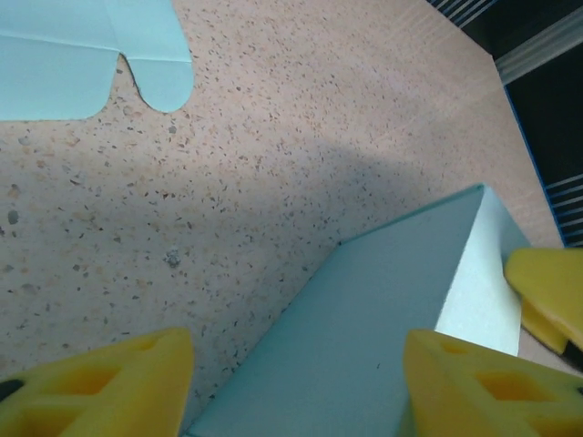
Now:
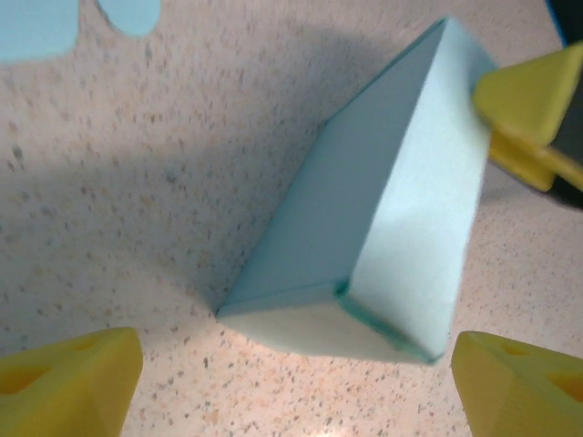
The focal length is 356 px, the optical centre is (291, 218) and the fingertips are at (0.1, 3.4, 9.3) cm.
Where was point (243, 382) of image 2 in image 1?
out of view
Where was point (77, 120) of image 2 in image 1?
[87, 189]
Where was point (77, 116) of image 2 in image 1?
[88, 186]
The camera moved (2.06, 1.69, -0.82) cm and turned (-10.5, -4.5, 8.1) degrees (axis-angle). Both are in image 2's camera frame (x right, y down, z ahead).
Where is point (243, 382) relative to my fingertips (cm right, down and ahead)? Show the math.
Same point in image 1: out of view, so can't triangulate
Depth ~ 17.4 cm
Right of the camera = (x - centre x) * depth / focal length = (243 - 291) * 17.4 / 356 = -2.3 cm
Down from the camera = (y - centre y) * depth / focal length = (382 - 218) * 17.4 / 356 = 8.0 cm
Offset = (right, down, depth) - fingertips = (-2.3, 8.0, 17.4) - (0.1, 3.4, 9.3) = (-2.4, 4.6, 8.1) cm
Between the fingers? no
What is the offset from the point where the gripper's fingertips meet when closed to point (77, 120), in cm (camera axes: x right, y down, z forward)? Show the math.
Same point in image 1: (87, 189)
Lens distortion: small
Without the rotation = (87, 189) rotated by (10.5, 4.5, -8.1) degrees = (112, 151)
Disparity in x = 112 - 77 = 35 px
Pixels from centre = 112 - 291 = -179 px
Depth = (focal length * move right - pixels from centre * move ahead) / disparity = (356 * 2.06 - (-179) * (-0.82)) / 35 = (733.36 - 146.78) / 35 = 586.58 / 35 = 16.8 cm
Right of the camera ~ -10.3 cm
Down from the camera ~ -4.6 cm
Offset = (right, down, depth) - fingertips = (-10.3, -4.6, 16.8) - (0.1, 3.4, 9.3) = (-10.4, -8.0, 7.5) cm
Between the fingers? no
